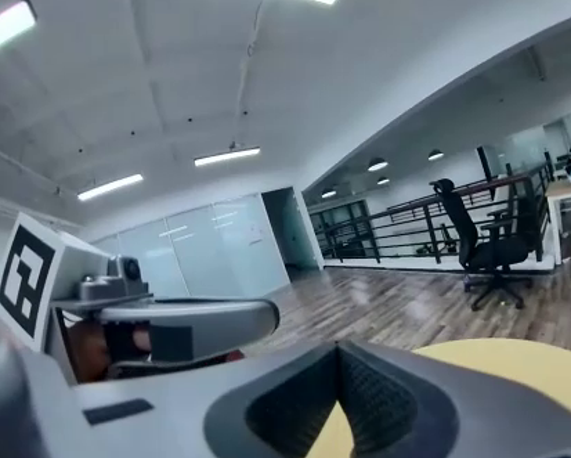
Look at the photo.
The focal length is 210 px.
Of the point at (x=221, y=93) and the point at (x=333, y=424), nearest the camera position is the point at (x=333, y=424).
Of the point at (x=376, y=54) and the point at (x=217, y=126), nearest the camera position is the point at (x=376, y=54).
Of the point at (x=250, y=220) and the point at (x=349, y=313), nearest the camera position is the point at (x=349, y=313).
Judging by eye, the point at (x=427, y=314) is 1.51 meters from the camera.
The direct distance between the point at (x=250, y=220) and the point at (x=427, y=314) works out to 4.02 meters.
distance from the point at (x=333, y=424) to the point at (x=217, y=126) is roughly 4.64 meters
